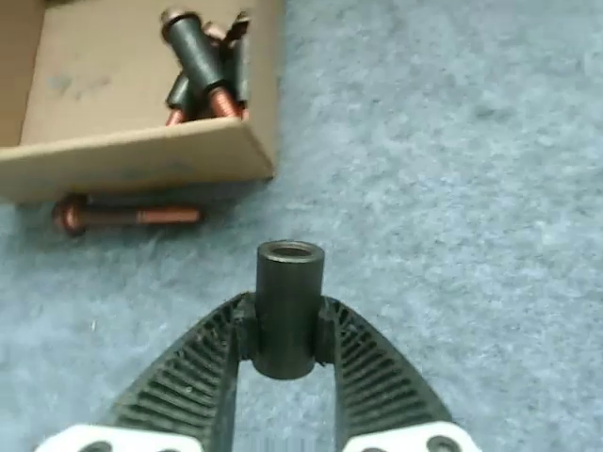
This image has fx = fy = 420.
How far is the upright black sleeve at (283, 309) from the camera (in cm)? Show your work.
Actual size ≈ 1.7 cm
Opposite edges: (255, 308), (318, 311)
Size in pixels = √((318 - 255)² + (311 - 308)²) = 63 px
Depth = focal length · actual size / size in pixels = 420 · 1.7 / 63 = 11.3 cm
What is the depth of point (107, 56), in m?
0.242
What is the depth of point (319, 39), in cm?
21.9
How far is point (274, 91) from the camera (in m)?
0.203
